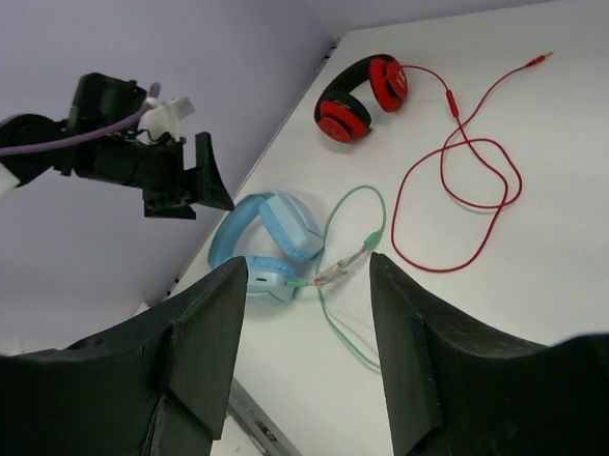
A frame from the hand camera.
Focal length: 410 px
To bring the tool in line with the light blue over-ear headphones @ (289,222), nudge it left.
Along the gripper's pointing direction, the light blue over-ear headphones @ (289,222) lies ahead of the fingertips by 26.9 centimetres.
